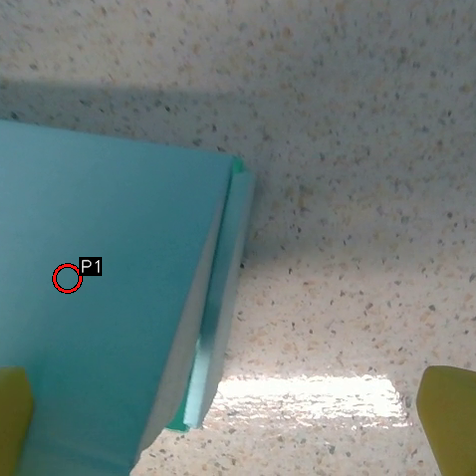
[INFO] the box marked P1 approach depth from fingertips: 3.1 cm
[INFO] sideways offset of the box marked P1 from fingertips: 4.6 cm to the left
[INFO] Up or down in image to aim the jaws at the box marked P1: Up
